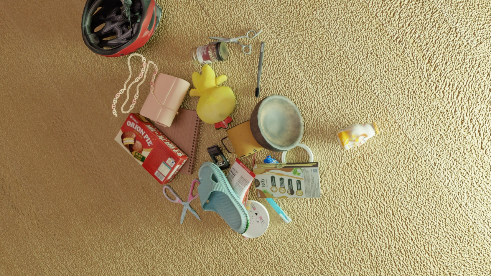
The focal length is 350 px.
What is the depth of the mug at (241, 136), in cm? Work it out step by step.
Opposite edges: (236, 125), (250, 154)
Real size: about 9.8 cm
Apparent size = sqrt((250 - 236)^2 + (154 - 125)^2) = 32 px
Distance = focal length * real size / apparent size = 350 * 9.8 / 32 = 107.2 cm
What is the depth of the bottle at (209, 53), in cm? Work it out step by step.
Opposite edges: (191, 56), (228, 49)
Real size: about 11.6 cm
Apparent size = sqrt((228 - 191)^2 + (56 - 49)^2) = 38 px
Distance = focal length * real size / apparent size = 350 * 11.6 / 38 = 106.8 cm
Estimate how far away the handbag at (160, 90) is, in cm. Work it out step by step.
Opposite edges: (116, 93), (177, 114)
Real size: about 19.5 cm
Apparent size = sqrt((177 - 116)^2 + (114 - 93)^2) = 65 px
Distance = focal length * real size / apparent size = 350 * 19.5 / 65 = 105.0 cm
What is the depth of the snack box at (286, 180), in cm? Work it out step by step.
Opposite edges: (254, 181), (319, 180)
Real size: about 19.1 cm
Apparent size = sqrt((319 - 254)^2 + (181 - 180)^2) = 65 px
Distance = focal length * real size / apparent size = 350 * 19.1 / 65 = 102.8 cm
